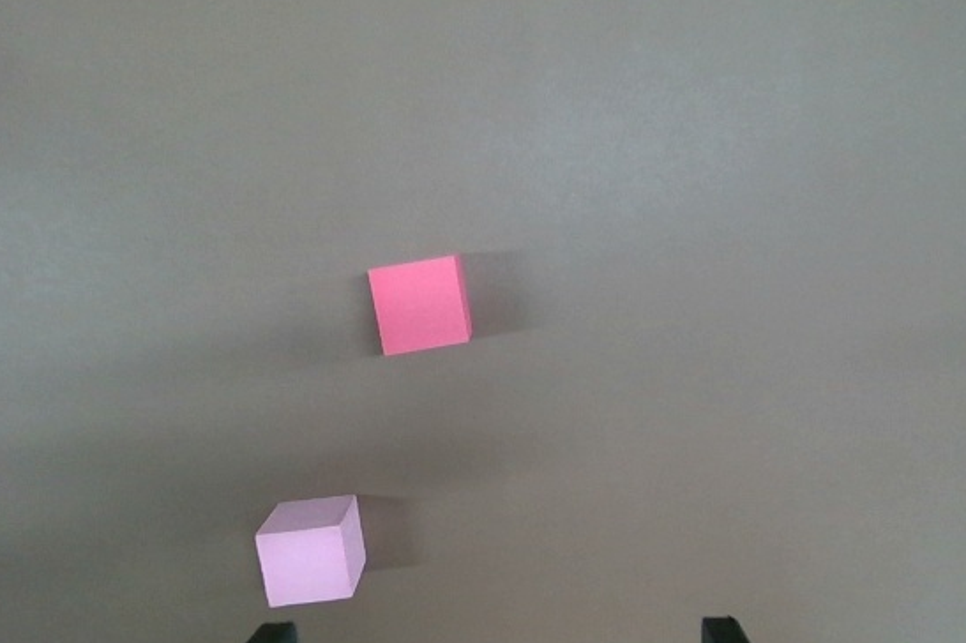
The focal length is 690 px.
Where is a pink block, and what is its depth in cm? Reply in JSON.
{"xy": [421, 297], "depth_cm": 45.3}
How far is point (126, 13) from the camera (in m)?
0.46
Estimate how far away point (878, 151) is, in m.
0.51
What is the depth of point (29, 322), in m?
0.51
